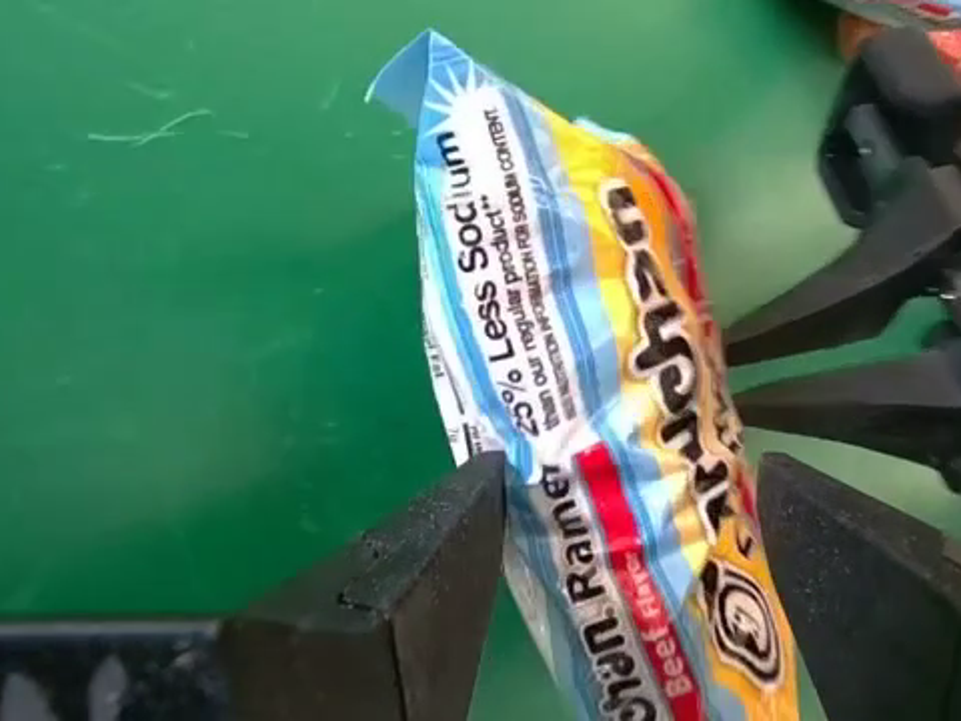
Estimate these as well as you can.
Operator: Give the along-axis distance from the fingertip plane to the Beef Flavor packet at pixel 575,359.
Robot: 0.2 in
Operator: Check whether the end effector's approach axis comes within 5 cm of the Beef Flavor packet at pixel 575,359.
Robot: Yes
